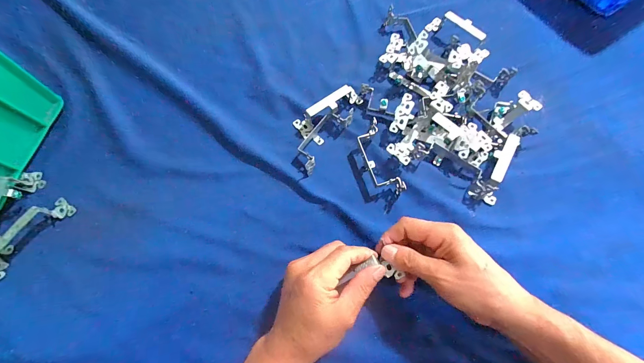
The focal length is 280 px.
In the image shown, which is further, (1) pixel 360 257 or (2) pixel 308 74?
(2) pixel 308 74

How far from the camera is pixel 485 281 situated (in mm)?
249

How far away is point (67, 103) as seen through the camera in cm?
40.9

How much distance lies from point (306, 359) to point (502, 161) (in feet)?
1.027

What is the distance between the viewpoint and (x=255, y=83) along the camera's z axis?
0.425 metres

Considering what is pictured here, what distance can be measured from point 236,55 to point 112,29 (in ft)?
0.714

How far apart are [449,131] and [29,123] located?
55.2cm

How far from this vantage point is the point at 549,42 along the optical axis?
45.1cm

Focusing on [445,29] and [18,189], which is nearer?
[18,189]

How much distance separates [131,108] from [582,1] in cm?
73.4

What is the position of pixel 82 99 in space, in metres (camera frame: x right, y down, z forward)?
(-0.350, -0.120, 0.411)

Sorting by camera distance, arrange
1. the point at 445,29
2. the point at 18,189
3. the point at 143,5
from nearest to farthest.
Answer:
the point at 18,189
the point at 445,29
the point at 143,5

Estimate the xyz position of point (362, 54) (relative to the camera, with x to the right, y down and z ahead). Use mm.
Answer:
(63, -199, 442)

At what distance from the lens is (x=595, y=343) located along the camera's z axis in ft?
0.781

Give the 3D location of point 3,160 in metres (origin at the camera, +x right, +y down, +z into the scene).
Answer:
(-0.397, -0.027, 0.350)

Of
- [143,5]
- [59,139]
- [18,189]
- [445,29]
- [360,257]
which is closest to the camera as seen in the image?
[360,257]

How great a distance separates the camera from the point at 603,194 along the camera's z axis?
0.381 metres

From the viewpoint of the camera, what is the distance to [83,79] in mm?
424

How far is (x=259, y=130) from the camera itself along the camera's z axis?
15.58 inches

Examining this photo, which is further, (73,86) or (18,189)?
(73,86)

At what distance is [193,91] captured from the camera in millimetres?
414

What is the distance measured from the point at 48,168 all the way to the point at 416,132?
1.654 ft
